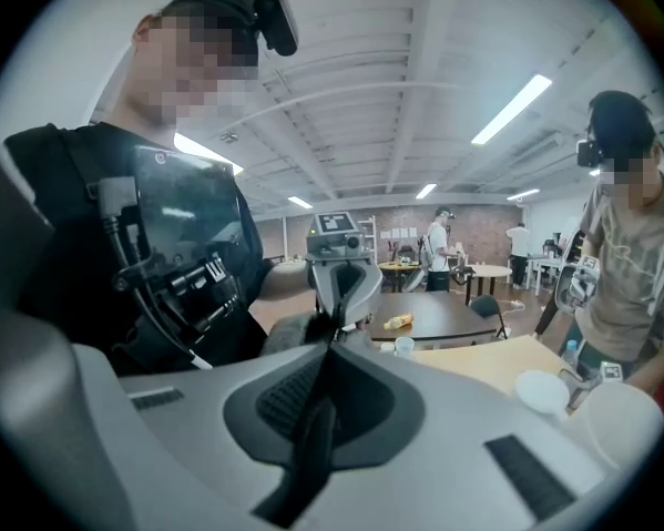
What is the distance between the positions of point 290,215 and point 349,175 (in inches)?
78.28

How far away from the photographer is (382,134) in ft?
7.47

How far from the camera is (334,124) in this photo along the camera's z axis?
80.19 inches

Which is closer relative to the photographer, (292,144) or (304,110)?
(304,110)

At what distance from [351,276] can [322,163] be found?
3.71m

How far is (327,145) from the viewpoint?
8.499 feet

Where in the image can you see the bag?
[293, 335]

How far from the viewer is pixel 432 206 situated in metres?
4.05

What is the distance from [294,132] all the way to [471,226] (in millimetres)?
4851

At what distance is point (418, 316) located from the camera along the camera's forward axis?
1.06m

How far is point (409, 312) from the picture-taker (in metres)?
1.14

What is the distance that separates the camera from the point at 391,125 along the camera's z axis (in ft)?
6.67

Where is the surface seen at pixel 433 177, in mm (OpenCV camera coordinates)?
(2673, -2258, 3635)

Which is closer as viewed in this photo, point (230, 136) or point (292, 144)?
point (230, 136)

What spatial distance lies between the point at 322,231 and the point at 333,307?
13.2 cm

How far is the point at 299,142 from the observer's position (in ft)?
7.41

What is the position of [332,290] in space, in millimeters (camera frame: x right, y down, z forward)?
(0, 28, 182)

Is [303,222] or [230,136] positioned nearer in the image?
[230,136]
